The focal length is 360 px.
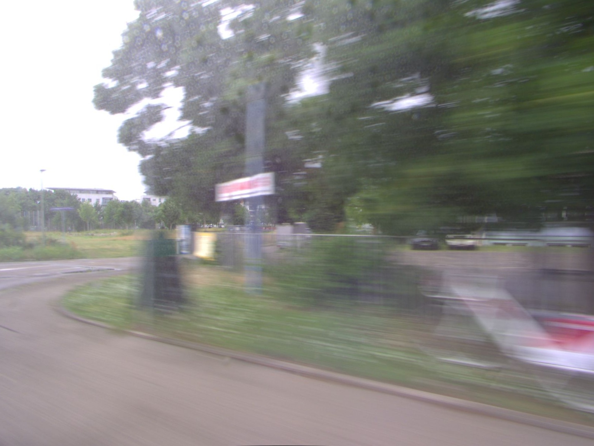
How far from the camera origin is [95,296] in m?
6.80

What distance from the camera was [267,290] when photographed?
6554mm

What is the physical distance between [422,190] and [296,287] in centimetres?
261

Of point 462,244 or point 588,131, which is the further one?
point 462,244

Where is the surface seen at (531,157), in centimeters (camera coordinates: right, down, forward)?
(221, -60, 356)

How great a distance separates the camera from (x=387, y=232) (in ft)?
15.0

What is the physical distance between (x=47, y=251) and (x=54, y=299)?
666 inches

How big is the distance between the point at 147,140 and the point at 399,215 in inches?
127

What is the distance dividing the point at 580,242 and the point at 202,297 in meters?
5.38

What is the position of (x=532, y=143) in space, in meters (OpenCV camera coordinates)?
(1.98, -0.64, 3.18)

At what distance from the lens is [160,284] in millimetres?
4739

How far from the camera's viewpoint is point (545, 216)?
347 cm

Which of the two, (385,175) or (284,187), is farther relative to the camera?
(284,187)

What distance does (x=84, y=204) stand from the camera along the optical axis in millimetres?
73807

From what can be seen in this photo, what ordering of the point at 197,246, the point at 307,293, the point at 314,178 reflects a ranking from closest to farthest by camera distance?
1. the point at 307,293
2. the point at 314,178
3. the point at 197,246

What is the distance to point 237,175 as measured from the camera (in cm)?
946

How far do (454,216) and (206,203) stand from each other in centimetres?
870

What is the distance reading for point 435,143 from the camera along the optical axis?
5197 mm

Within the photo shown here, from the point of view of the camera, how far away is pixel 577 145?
2980mm

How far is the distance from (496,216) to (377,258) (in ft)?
5.69

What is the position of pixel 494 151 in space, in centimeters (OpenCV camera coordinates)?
(171, -60, 325)

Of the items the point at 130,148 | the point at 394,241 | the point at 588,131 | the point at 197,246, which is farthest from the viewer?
the point at 197,246

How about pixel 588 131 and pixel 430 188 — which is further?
pixel 430 188
